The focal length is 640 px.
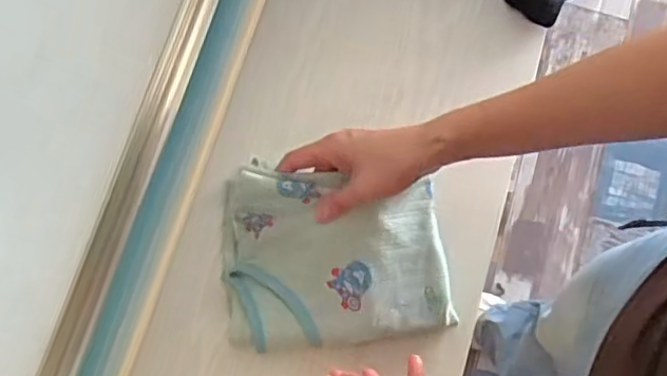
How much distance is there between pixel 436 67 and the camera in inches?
25.90

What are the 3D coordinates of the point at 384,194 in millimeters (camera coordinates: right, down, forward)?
(41, 5, 504)

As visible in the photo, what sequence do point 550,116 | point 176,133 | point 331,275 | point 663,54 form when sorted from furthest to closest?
point 176,133 > point 331,275 > point 550,116 > point 663,54

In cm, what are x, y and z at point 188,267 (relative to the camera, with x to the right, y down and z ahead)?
(-13.9, 7.6, 61.0)

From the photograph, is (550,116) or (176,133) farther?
(176,133)

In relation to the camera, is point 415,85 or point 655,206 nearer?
point 415,85

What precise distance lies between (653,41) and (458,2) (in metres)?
0.283

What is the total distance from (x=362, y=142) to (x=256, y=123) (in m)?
0.174

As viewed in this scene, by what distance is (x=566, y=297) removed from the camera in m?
0.657

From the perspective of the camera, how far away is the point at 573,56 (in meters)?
1.425

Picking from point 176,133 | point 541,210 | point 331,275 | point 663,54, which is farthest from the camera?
point 541,210

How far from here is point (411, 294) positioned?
567 mm

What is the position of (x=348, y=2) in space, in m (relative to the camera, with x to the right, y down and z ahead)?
(0.016, -0.192, 0.657)

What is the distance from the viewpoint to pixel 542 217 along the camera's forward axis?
132.9 cm

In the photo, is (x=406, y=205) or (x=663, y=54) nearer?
(x=663, y=54)

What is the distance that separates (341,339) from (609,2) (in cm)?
121.5

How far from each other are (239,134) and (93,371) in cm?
32.9

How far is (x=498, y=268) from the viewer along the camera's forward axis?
1.298m

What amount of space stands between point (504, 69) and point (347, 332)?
311 mm

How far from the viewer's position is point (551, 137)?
455 millimetres

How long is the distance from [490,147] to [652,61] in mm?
122

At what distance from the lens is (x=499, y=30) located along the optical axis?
0.654m

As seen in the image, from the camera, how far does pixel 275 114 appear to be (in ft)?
2.139
